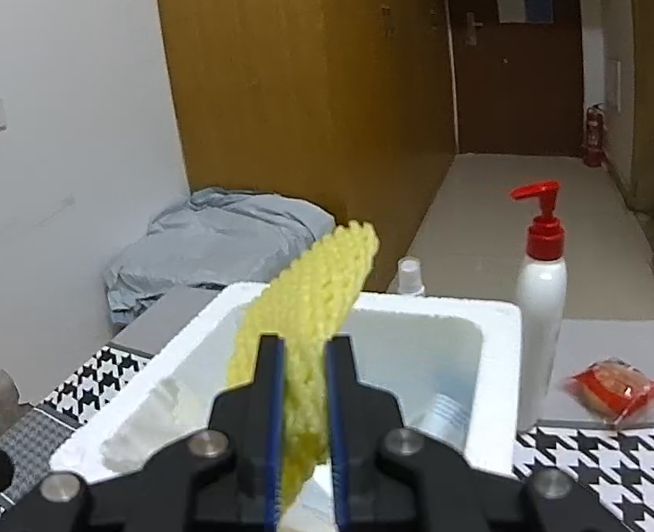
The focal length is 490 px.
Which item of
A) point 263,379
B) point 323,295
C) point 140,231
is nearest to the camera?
point 263,379

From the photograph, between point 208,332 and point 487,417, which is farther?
point 208,332

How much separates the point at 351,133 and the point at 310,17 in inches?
16.02

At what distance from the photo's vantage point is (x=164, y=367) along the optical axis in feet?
0.77

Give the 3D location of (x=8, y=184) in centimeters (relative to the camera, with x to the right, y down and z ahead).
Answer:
(-78.3, -18.7, 99.6)

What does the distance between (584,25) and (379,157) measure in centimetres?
242.2

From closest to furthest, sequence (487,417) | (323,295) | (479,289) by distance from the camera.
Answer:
(323,295) → (487,417) → (479,289)

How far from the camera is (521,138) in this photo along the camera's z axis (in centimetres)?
350.1

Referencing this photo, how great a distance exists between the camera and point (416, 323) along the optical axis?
0.26 metres

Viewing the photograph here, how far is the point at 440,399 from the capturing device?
0.820 ft

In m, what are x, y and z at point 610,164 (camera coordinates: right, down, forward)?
(1.973, -0.656, 2.888)

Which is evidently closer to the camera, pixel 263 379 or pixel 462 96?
pixel 263 379

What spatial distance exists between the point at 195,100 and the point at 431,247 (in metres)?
1.36

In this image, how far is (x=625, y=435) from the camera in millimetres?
329

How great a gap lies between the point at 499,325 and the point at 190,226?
1355 millimetres

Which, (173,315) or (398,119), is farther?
(398,119)

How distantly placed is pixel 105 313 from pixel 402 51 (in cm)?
170.7

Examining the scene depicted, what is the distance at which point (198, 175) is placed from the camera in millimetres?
1650

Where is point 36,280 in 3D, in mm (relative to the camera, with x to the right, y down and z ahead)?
(-758, 52, 1111)

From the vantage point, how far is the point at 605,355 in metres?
0.42

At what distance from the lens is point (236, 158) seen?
5.108 ft

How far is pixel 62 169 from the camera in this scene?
115.2cm

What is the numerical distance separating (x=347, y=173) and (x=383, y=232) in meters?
0.49
